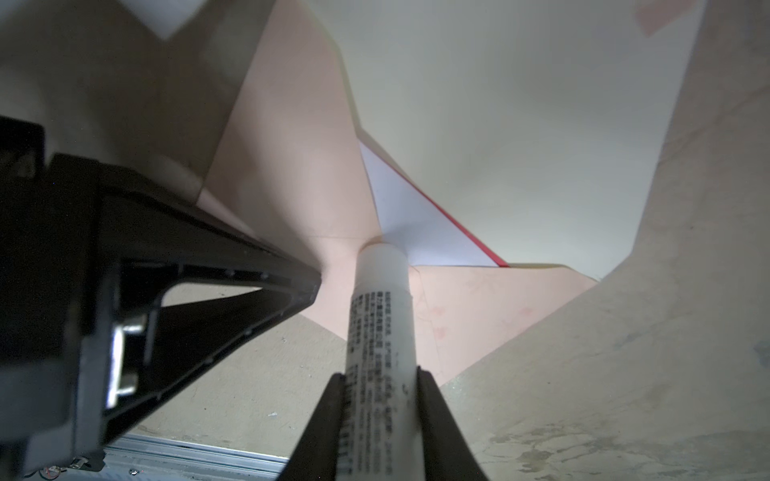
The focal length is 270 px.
the white glue tube distance from fingertips:
30 millimeters.
